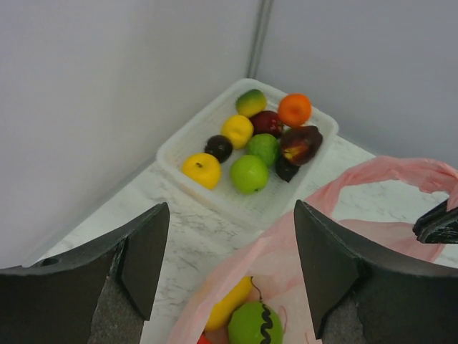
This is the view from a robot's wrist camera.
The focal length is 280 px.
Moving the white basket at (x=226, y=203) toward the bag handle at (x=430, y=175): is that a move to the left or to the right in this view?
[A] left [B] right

B

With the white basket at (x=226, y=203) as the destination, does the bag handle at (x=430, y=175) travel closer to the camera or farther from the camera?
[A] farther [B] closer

A

